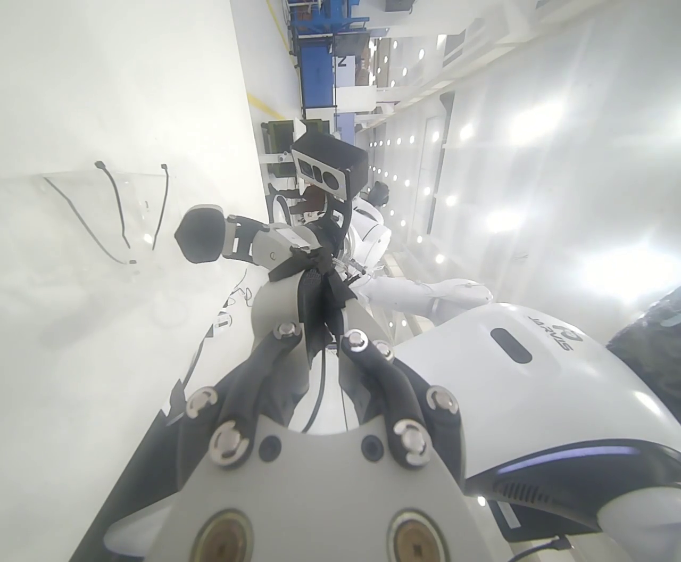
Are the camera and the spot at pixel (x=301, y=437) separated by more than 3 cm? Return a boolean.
true
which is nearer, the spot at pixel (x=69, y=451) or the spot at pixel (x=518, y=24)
the spot at pixel (x=69, y=451)
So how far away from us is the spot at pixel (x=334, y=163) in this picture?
19.4 cm
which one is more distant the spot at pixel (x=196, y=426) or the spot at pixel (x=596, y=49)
the spot at pixel (x=596, y=49)
